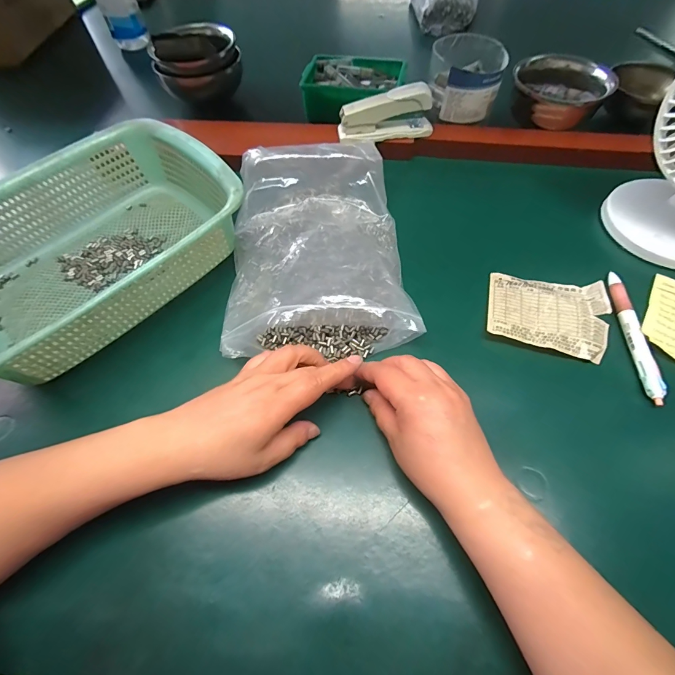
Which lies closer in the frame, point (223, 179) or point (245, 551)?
point (245, 551)

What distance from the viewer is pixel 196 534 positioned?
0.264m

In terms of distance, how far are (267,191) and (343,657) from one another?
16.66 inches

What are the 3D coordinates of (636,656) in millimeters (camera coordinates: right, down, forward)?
(157, 167, 183)

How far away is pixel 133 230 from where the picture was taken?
16.85 inches

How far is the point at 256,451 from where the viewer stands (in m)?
0.249

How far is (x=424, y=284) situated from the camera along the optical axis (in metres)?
0.425

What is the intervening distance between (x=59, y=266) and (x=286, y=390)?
0.340 m

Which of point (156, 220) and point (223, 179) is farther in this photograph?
point (156, 220)

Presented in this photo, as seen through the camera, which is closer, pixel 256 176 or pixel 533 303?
pixel 533 303

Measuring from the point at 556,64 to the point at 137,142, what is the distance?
0.565 m

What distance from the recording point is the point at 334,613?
9.22 inches

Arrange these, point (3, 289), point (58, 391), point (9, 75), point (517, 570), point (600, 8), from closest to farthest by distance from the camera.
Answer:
1. point (517, 570)
2. point (58, 391)
3. point (3, 289)
4. point (9, 75)
5. point (600, 8)

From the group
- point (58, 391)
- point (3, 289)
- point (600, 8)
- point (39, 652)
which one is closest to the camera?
point (39, 652)

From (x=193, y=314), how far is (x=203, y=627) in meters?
0.260

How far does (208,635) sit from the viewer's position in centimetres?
22.8

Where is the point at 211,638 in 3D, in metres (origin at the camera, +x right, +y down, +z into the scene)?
(-0.082, 0.196, 0.227)

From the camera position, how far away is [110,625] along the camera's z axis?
9.34 inches

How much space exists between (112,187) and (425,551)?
0.510 meters

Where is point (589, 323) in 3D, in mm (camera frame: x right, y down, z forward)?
(242, -14, 334)

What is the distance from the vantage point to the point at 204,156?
1.199ft

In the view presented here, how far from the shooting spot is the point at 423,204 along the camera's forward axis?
0.477 m

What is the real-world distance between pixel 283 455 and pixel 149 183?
39.6 cm
